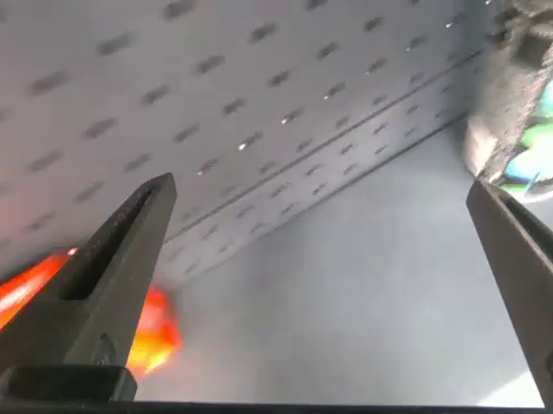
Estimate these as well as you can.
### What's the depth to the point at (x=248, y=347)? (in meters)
Close to 0.24 meters.

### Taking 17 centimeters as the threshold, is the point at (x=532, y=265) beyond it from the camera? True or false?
False.

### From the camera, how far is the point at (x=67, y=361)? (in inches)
Depth: 3 inches.

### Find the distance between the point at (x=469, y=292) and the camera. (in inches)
I'd estimate 9 inches.

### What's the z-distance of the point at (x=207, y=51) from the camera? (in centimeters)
15 centimeters.

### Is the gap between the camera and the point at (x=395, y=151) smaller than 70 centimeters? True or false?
True.

